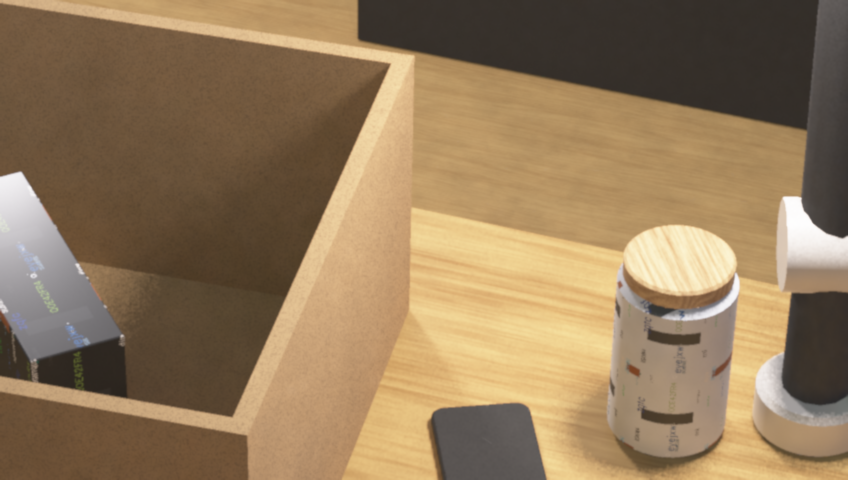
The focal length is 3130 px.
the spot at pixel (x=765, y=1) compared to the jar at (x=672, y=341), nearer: jar at (x=672, y=341)
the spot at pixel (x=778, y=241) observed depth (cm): 208
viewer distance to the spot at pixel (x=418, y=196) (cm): 352
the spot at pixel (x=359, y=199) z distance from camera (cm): 201
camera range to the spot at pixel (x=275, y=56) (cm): 212
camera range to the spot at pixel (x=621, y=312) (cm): 207
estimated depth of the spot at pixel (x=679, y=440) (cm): 211
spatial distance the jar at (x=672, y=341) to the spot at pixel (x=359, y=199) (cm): 23
